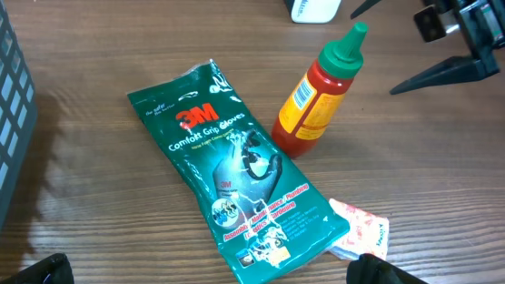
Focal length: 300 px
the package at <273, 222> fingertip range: 23.5 centimetres.
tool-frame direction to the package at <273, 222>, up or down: Down.
